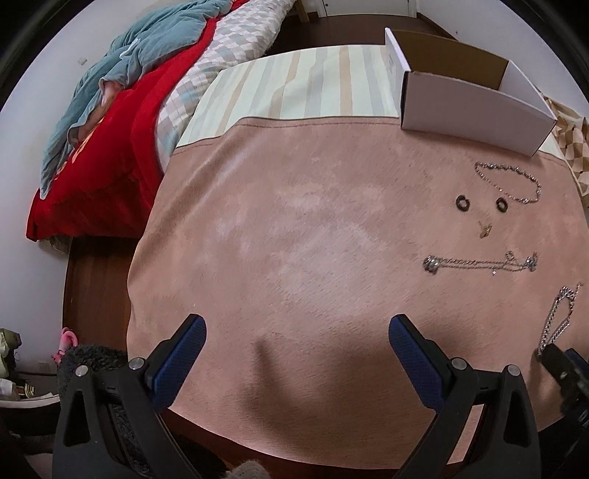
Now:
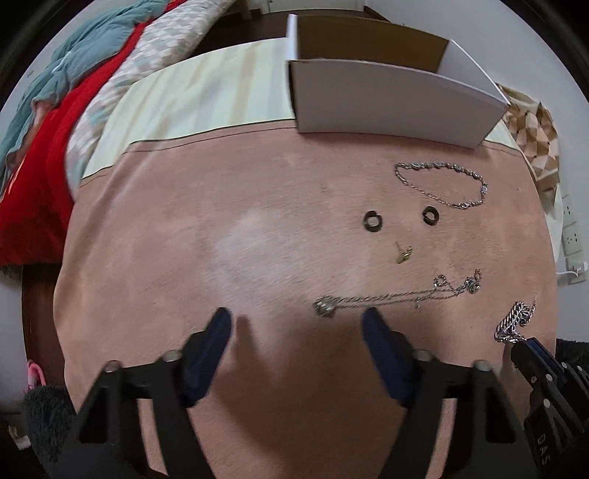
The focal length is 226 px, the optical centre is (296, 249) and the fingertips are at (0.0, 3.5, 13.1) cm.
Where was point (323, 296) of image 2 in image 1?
[429, 256]
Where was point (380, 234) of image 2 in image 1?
[467, 214]
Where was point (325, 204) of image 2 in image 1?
[427, 186]
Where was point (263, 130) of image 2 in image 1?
[371, 122]
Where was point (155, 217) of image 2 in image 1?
[274, 183]
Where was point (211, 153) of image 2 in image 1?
[326, 135]
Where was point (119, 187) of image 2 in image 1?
[229, 154]
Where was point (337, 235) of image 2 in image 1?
[437, 211]
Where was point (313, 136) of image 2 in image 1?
[412, 133]
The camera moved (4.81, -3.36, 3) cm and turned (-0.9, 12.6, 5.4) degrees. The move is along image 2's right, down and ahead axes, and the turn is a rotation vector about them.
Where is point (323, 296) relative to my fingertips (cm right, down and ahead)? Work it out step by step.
Same point in image 1: (429, 256)
Lens distortion: significant, but it mostly cancels in the depth
With the camera's turn undone = (429, 256) rotated by (0.9, -12.6, -5.4) degrees = (369, 243)
Disparity in y = 243 − 296 = -53 px
Pixels from centre = 243 − 249 = -6 px
Depth = (focal length × move down − pixels from centre × move ahead) ÷ disparity = (226 × (-3.36) − (-6) × 3) ÷ (-53) = (-759.36 − (-18)) ÷ (-53) = -741.36 ÷ (-53) = 14.0 cm
Right of the camera = (x − centre x) × depth ÷ focal length = (323 − 296) × 14.0 ÷ 226 = 1.7 cm
Down from the camera = (y − centre y) × depth ÷ focal length = (296 − 249) × 14.0 ÷ 226 = 2.9 cm
From the fingertips = (right, down, depth) − fingertips = (1.7, 2.9, 14.0) − (0.0, 3.5, 13.1) = (1.7, -0.6, 0.9) cm
Between the fingers? maybe
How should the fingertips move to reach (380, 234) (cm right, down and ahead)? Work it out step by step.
Same point in image 1: (467, 214)
Lens distortion: too large to triangulate
Depth ≈ 14.3 cm
Right of the camera ≈ 5.6 cm
Down from the camera ≈ -1.0 cm
From the fingertips = (right, down, depth) − fingertips = (5.6, -1.0, 14.3) − (0.0, 3.5, 13.1) = (5.6, -4.5, 1.2) cm
Between the fingers? no
